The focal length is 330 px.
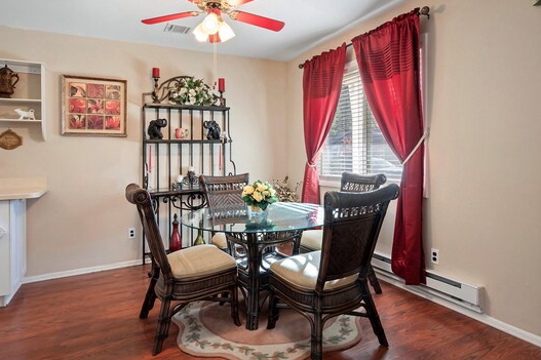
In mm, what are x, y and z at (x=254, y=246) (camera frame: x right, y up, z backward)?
(-116, -483, -2453)

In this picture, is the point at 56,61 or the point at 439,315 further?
the point at 56,61

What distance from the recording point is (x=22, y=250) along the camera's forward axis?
133 inches

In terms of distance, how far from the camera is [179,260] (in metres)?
2.44

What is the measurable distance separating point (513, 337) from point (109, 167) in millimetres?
4030

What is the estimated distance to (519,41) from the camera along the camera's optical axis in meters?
2.08

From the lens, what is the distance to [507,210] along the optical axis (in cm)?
222

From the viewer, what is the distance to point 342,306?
2.03 meters

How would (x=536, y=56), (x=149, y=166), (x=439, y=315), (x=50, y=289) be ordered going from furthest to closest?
(x=149, y=166), (x=50, y=289), (x=439, y=315), (x=536, y=56)

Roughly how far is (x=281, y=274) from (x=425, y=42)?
221 cm

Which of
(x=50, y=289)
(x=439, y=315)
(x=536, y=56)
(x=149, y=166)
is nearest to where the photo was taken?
(x=536, y=56)

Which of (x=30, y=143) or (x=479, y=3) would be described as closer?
(x=479, y=3)

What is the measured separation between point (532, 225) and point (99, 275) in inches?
156

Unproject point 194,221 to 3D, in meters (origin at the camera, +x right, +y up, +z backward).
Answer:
(-0.57, -0.30, -2.53)

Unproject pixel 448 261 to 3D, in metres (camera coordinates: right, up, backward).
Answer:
(1.43, -0.65, -2.64)

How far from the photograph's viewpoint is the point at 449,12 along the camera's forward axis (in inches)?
98.6

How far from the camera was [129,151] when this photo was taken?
13.0 feet

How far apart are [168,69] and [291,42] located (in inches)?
60.8

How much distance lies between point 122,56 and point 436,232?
3.79m

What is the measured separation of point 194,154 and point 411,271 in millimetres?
2840

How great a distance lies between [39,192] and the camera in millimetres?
3318

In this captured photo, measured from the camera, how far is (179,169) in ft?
13.8
